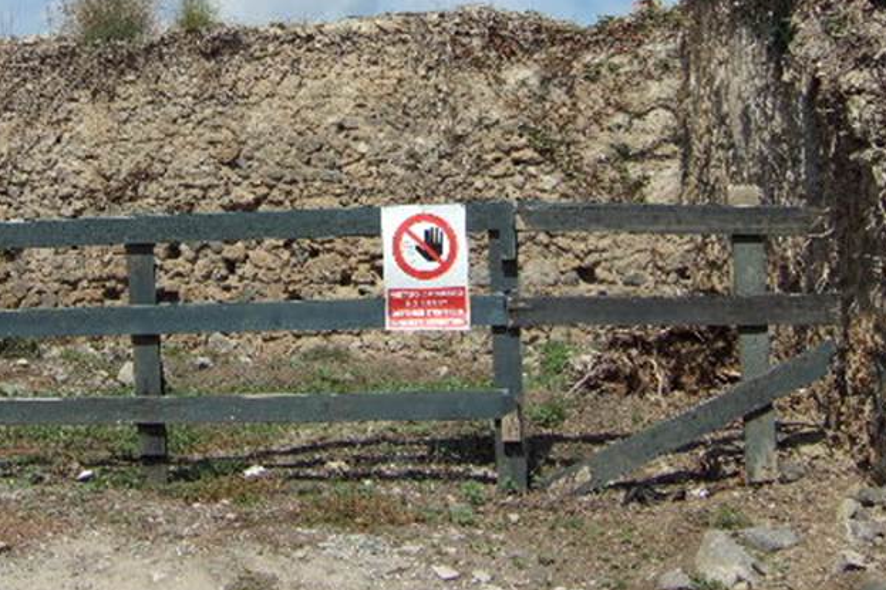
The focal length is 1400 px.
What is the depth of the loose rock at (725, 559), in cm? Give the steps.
Endpoints: (693, 560), (754, 560)
Real size ≈ 25.2 cm
Size in the image = 754 - 693 = 61 px
Distance = focal length · real size / size in the image = 1400 · 25.2 / 61 = 578.4 cm
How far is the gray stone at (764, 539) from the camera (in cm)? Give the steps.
Endpoints: (739, 539), (798, 539)
Real size ≈ 25.5 cm
Size in the image = 798 - 739 = 59 px
Distance = focal length · real size / size in the image = 1400 · 25.5 / 59 = 605.1 cm
